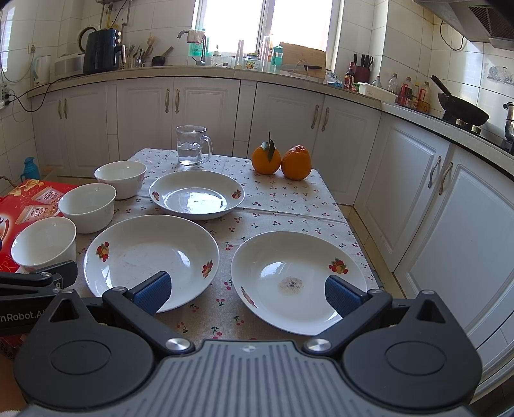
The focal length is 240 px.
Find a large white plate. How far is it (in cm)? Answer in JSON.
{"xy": [193, 194], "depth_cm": 48.4}
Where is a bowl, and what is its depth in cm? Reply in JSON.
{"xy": [129, 180], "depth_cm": 40.7}
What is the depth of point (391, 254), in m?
1.056
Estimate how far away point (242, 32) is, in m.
1.420
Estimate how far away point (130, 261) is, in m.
0.306
